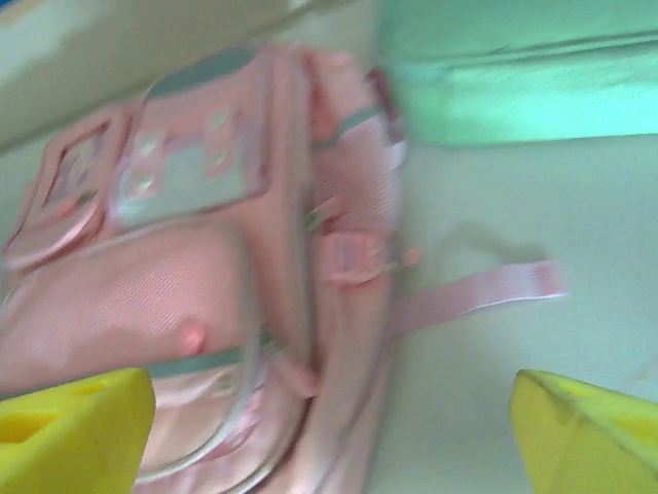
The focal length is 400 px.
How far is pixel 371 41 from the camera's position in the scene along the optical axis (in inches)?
16.39

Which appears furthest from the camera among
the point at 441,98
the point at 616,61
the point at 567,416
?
the point at 441,98

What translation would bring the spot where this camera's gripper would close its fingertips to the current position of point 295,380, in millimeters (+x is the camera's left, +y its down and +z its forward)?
(18, 39, 126)

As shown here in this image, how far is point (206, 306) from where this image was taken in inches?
9.19

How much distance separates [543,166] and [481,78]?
93 millimetres

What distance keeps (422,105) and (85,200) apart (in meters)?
0.276

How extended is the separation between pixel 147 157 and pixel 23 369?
171 millimetres

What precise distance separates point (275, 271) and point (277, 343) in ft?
0.135

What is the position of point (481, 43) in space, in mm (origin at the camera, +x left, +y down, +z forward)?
(-98, -127, 252)

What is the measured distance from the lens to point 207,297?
0.236 metres

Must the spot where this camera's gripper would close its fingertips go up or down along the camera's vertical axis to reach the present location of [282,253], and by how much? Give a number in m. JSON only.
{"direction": "up", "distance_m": 0.029}

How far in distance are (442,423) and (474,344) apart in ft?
0.188

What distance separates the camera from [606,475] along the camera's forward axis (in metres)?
0.064

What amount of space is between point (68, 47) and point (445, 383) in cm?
55.7

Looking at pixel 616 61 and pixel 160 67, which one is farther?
pixel 160 67

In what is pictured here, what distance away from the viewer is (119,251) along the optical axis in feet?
0.907

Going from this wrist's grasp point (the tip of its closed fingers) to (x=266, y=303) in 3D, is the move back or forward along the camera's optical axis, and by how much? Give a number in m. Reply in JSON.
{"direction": "forward", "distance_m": 0.139}

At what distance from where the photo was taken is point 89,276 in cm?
28.2

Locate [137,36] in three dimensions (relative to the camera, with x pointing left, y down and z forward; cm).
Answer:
(22.8, -25.2, 48.2)

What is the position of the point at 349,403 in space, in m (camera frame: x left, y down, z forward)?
(-0.013, 0.091, 0.231)

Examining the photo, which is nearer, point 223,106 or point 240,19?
point 223,106

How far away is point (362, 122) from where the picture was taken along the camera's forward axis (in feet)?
0.964

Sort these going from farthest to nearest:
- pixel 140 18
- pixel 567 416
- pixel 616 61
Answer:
pixel 140 18, pixel 616 61, pixel 567 416

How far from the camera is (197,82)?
1.103ft

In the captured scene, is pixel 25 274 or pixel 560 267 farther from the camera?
pixel 25 274

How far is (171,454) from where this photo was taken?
0.673 feet

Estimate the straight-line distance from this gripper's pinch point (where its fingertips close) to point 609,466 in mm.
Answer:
53
